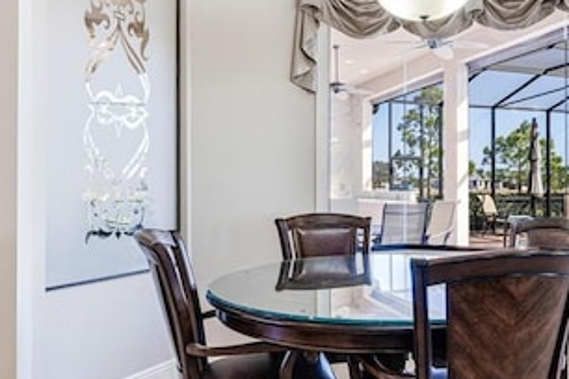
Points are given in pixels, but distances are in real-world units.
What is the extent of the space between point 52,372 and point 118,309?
467 millimetres

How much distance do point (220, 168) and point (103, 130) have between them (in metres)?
0.75

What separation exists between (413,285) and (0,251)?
5.76ft

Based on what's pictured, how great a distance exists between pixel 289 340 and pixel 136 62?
2.16m

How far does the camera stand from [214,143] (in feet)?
12.1

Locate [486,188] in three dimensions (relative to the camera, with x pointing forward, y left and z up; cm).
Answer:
(588, -215, 1)

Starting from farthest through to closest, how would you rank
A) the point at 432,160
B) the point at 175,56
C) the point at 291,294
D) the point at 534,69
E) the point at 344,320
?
the point at 432,160 > the point at 534,69 > the point at 175,56 > the point at 291,294 > the point at 344,320

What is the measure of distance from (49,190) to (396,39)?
11.2 ft

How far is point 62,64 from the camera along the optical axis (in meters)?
3.02

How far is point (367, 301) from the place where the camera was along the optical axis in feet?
6.44

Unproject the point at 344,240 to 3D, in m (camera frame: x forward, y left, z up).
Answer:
(3.25, -0.35, -0.29)

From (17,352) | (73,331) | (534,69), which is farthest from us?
(534,69)

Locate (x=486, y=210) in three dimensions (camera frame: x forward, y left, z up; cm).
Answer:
(581, -212, -22)

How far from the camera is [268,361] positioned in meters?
2.34

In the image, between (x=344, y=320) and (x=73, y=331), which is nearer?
(x=344, y=320)

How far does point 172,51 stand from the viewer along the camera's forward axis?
363 centimetres

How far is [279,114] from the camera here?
3.77 metres

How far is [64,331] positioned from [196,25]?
6.20 feet

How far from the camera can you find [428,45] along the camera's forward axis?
3.97m

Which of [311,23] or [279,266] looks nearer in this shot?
[279,266]

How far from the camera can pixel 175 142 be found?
367 cm

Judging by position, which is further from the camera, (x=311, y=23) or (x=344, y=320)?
(x=311, y=23)

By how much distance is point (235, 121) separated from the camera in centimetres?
371
